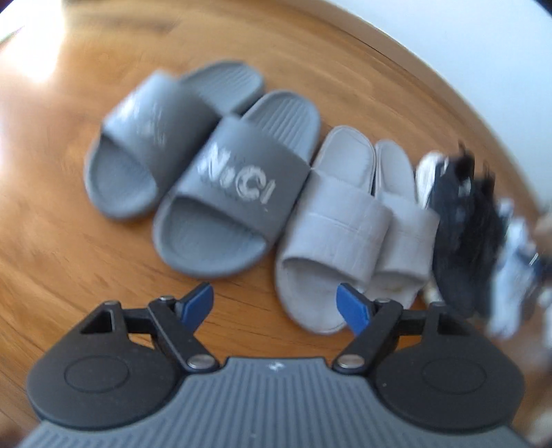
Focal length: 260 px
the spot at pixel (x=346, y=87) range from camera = 39 centimetres
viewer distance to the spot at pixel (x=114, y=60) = 24 centimetres
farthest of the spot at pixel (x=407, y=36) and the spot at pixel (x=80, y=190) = the spot at pixel (x=407, y=36)
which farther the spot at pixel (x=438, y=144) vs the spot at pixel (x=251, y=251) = the spot at pixel (x=438, y=144)
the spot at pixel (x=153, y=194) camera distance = 21 centimetres
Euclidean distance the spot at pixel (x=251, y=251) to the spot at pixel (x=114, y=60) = 33 centimetres
